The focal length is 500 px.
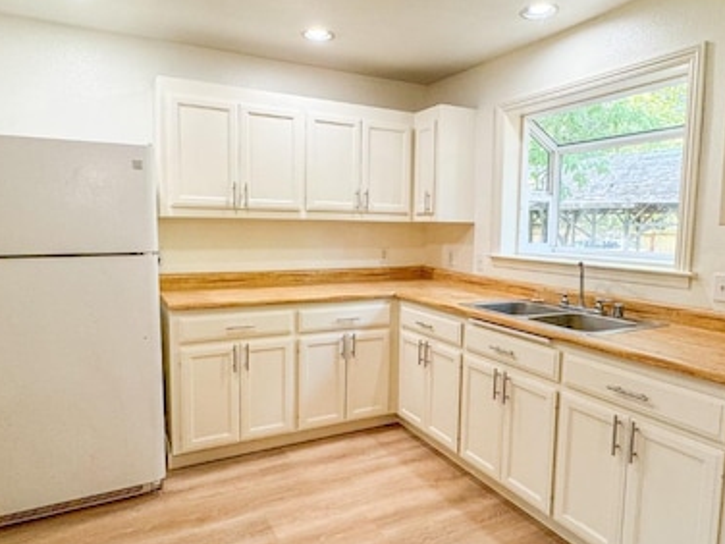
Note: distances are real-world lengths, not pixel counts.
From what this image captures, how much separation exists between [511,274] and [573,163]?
749 millimetres

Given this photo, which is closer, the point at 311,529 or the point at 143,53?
the point at 311,529

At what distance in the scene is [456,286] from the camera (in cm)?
345

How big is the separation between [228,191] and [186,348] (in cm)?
94

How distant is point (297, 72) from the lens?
338cm

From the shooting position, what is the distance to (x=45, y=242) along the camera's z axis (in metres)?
2.18

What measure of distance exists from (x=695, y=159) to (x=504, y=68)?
1.39m

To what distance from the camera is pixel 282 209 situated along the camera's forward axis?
3120mm

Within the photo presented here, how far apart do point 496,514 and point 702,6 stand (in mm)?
2363

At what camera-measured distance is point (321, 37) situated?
2.88 meters

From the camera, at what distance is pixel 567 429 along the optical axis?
6.48 feet

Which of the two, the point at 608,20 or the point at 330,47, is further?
the point at 330,47

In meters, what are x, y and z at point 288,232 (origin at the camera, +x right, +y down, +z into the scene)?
(-0.50, -0.27, 3.42)

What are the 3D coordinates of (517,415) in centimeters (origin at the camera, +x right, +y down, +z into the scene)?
(69, 64, 222)

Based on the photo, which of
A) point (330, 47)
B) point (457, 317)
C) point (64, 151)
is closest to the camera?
point (64, 151)

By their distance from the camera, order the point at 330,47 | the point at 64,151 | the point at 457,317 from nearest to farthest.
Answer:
1. the point at 64,151
2. the point at 457,317
3. the point at 330,47

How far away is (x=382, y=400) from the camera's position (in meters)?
3.15

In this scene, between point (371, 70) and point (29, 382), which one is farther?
point (371, 70)

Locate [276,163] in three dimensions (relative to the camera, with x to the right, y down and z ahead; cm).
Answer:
(-52, -67, 309)

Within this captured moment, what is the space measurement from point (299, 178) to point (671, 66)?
2032 millimetres

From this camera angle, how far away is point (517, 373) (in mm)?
2204

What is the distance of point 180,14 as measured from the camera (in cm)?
260

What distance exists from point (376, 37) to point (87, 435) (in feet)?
8.29
